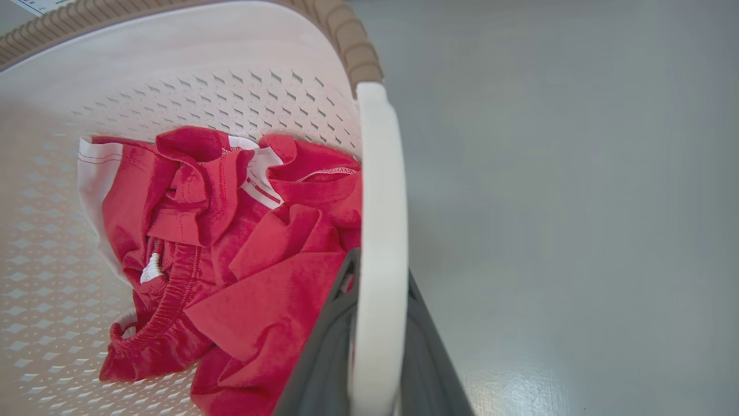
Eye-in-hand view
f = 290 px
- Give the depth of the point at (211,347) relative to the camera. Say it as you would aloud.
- Eighteen centimetres.
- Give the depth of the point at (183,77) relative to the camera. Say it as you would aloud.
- Fifteen centimetres.
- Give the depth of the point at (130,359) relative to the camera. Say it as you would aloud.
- Eighteen centimetres.
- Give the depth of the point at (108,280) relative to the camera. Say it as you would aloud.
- Twenty centimetres.
